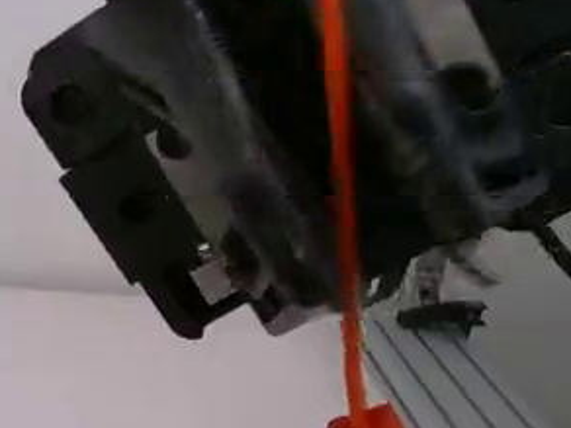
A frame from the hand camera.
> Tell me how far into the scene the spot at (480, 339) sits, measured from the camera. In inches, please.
Depth: 34.9 inches.
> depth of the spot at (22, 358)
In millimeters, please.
It's 735 millimeters away.
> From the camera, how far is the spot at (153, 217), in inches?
Maybe 6.1 inches.
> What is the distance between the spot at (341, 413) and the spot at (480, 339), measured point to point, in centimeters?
About 22.3 centimeters.
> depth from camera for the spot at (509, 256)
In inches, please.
I'd say 40.1 inches.
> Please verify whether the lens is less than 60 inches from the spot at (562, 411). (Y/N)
Y.
